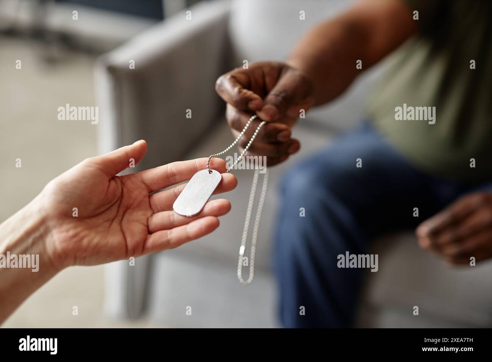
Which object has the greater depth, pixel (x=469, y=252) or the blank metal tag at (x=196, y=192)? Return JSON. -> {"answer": "pixel (x=469, y=252)"}
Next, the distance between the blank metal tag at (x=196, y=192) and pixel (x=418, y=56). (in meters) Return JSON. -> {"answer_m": 0.424}
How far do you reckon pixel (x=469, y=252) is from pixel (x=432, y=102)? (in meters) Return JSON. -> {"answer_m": 0.188}
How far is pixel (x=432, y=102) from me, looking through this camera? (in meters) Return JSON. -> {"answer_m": 0.838}
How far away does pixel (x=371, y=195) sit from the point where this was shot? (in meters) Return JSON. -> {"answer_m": 0.832}
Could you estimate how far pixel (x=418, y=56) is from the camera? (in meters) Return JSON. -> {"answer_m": 0.870}
